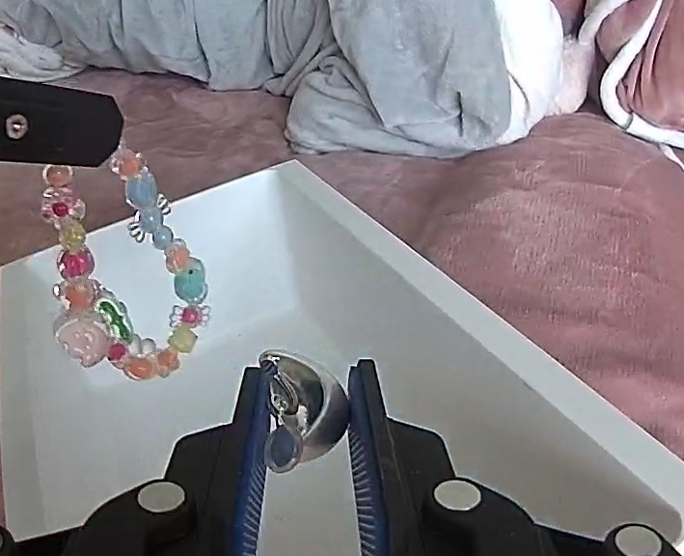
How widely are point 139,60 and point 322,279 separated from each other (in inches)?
23.60

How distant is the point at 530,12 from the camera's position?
1.540 ft

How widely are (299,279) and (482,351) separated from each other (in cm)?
18.8

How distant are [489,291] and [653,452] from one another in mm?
216

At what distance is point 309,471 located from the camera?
0.288 metres

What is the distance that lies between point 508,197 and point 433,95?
13.1cm

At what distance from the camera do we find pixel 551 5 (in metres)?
0.482

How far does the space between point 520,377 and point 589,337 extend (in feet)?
0.578

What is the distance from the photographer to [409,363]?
10.15 inches

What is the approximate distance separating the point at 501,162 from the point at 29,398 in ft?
1.341

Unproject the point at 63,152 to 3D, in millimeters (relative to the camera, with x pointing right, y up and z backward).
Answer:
(-66, 29, -127)

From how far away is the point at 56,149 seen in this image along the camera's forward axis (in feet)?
0.408

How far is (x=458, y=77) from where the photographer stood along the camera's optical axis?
48.1 cm

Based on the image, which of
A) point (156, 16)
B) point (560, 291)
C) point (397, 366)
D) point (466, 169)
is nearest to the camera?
point (397, 366)

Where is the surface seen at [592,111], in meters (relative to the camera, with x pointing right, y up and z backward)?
(0.284, 0.182, -0.607)

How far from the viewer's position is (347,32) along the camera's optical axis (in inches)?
20.17

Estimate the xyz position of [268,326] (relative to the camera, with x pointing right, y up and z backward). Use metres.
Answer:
(-0.047, -0.031, -0.378)

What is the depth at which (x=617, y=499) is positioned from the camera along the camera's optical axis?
149 millimetres

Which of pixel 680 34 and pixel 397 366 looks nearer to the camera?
pixel 397 366

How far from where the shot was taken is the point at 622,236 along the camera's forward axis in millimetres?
407

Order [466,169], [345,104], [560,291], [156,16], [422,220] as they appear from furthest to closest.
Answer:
[156,16], [345,104], [466,169], [422,220], [560,291]

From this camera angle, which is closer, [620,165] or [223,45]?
[620,165]
